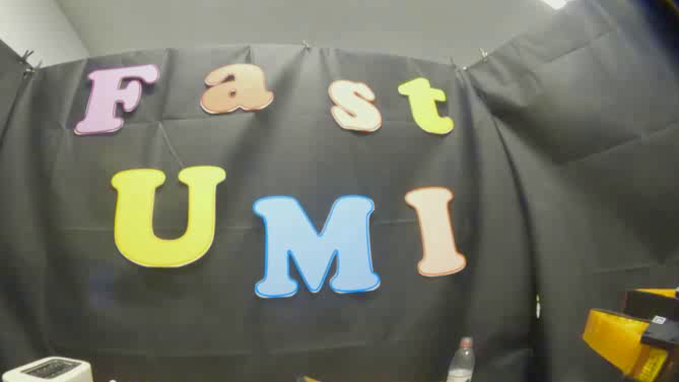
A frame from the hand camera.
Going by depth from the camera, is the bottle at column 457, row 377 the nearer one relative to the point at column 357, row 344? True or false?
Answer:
true
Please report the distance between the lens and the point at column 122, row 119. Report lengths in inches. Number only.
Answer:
36.8
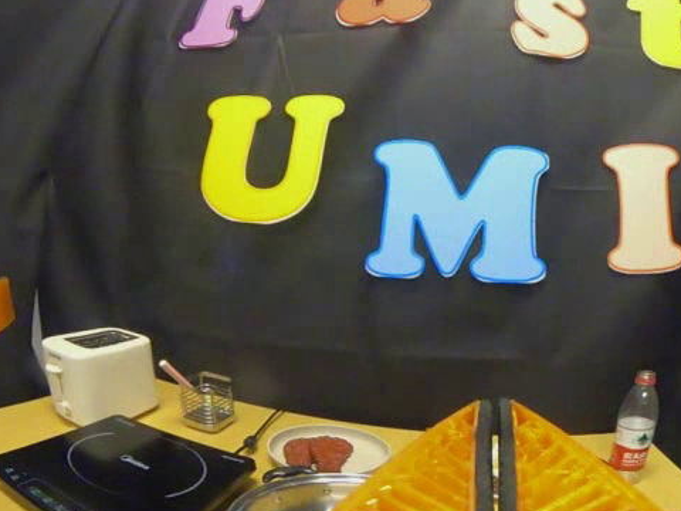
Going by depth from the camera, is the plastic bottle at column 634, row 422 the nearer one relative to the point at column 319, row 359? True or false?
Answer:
true
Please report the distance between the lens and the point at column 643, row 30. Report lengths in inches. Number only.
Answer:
30.8
